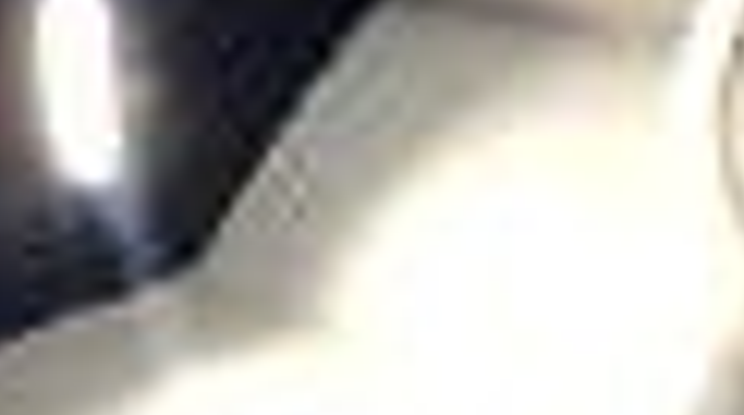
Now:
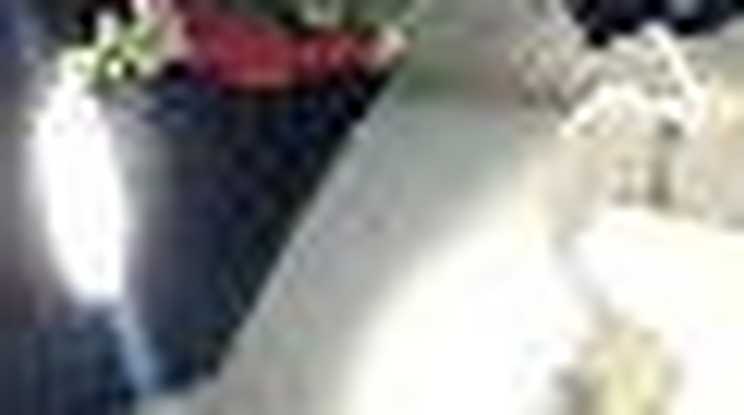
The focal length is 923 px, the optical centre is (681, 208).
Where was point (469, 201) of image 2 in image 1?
[468, 108]
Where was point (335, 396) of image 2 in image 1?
[326, 298]
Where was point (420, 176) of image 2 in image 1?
[419, 82]
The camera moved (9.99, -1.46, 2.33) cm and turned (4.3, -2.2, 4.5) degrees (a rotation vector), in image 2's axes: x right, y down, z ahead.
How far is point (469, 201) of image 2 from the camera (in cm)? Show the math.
In image 1: (468, 108)
Lens distortion: small
Corrected for the turn = (468, 108) rotated by (-4.3, 2.2, -4.5) degrees = (502, 194)
Parallax in x = 502 - 469 = 33 px
Pixels from centre = 502 - 681 = -179 px
Depth = (focal length * move right - pixels from centre * move ahead) / parallax = (923 * 9.99 - (-179) * 2.33) / 33 = (9220.77 - (-417.07)) / 33 = 9637.84 / 33 = 292.1 cm
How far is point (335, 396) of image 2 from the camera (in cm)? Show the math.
In image 1: (326, 298)
Lens distortion: too large to triangulate
Depth by eye: about 254.9 cm
